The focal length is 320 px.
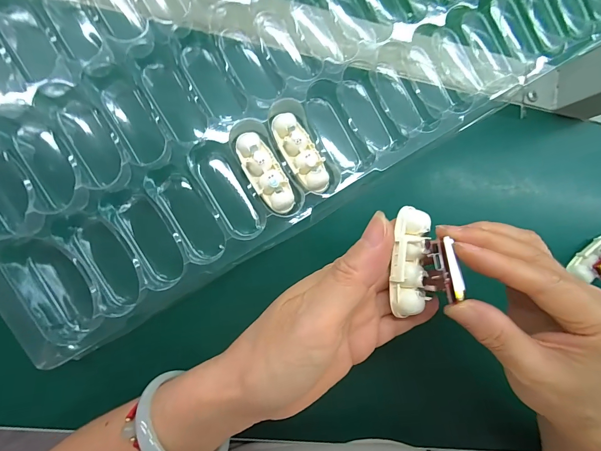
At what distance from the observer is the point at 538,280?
15.7cm

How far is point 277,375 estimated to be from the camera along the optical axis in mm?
135

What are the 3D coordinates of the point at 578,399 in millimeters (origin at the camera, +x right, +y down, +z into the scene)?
(144, 90, 166)

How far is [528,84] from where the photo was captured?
0.913 ft

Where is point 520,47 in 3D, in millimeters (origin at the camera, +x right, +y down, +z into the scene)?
(196, -159, 286)

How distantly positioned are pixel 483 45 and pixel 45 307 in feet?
1.297

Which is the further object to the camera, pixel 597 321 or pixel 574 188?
pixel 574 188

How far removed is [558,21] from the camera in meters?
0.284

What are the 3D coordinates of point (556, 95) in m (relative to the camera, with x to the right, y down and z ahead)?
(0.227, -0.115, 0.284)

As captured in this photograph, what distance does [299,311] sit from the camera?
0.139 metres

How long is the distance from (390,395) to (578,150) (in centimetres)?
28.0

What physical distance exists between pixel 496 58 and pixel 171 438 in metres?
0.365

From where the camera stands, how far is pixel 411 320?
0.640 ft

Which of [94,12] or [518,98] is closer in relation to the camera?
[94,12]

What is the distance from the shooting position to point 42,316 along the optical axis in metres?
0.204

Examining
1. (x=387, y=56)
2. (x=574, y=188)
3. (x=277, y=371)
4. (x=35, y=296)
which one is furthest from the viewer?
(x=574, y=188)

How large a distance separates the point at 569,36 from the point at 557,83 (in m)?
0.040

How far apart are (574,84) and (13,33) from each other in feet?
1.441

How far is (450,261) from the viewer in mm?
172

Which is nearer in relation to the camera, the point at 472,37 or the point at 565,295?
the point at 565,295

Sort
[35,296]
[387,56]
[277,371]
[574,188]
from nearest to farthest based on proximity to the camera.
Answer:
[277,371] → [35,296] → [387,56] → [574,188]

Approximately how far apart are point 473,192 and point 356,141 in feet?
0.369

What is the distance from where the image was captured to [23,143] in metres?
0.222
